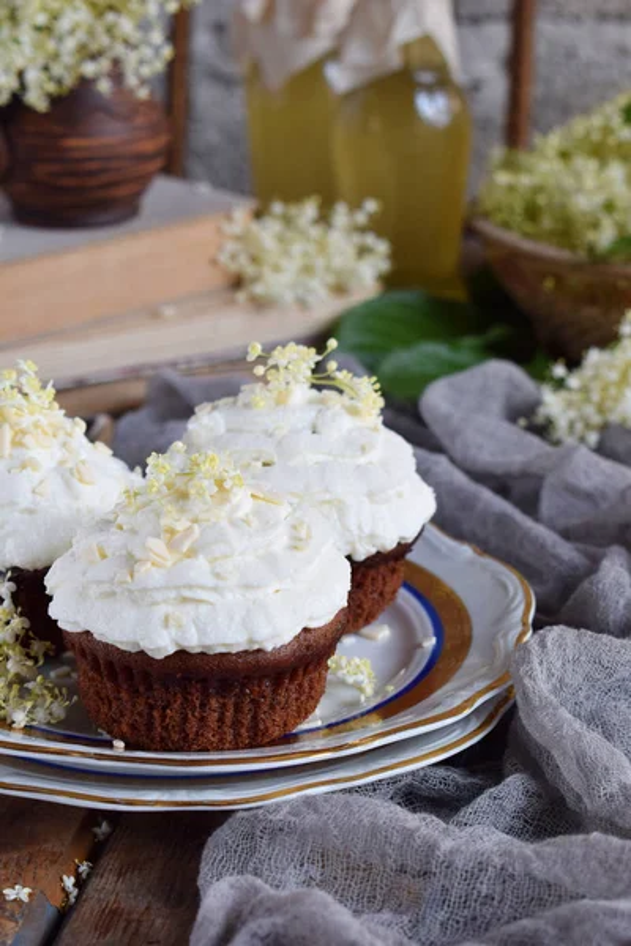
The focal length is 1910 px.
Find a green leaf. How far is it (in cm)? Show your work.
Pixel: (401, 324)
Edges: (336, 336), (474, 311)
Size in pixels = sqrt((474 - 336)^2 + (336 - 311)^2) = 140 px
Actual size ≈ 5.9 cm
Depth = focal length * actual size / size in pixels = 1910 * 5.9 / 140 = 80.5 cm
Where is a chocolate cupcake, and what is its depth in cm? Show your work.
Pixel: (201, 610)
Edges: (160, 749), (238, 475)
Size in pixels = sqrt((238 - 160)^2 + (749 - 475)^2) = 285 px
Actual size ≈ 8.1 cm
Depth = focal length * actual size / size in pixels = 1910 * 8.1 / 285 = 54.3 cm
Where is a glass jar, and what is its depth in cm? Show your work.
Pixel: (409, 163)
Edges: (403, 49), (428, 289)
Size in pixels = sqrt((428 - 403)^2 + (289 - 49)^2) = 241 px
Actual size ≈ 10.9 cm
Depth = focal length * actual size / size in pixels = 1910 * 10.9 / 241 = 86.4 cm
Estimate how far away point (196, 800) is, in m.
0.527
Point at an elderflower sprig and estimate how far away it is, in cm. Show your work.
Pixel: (303, 253)
Edges: (218, 257), (388, 248)
Size in pixels = sqrt((388 - 218)^2 + (257 - 248)^2) = 170 px
Actual size ≈ 7.4 cm
Depth = focal length * actual size / size in pixels = 1910 * 7.4 / 170 = 83.1 cm
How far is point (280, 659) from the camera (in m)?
0.542
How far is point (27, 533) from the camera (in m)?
0.571
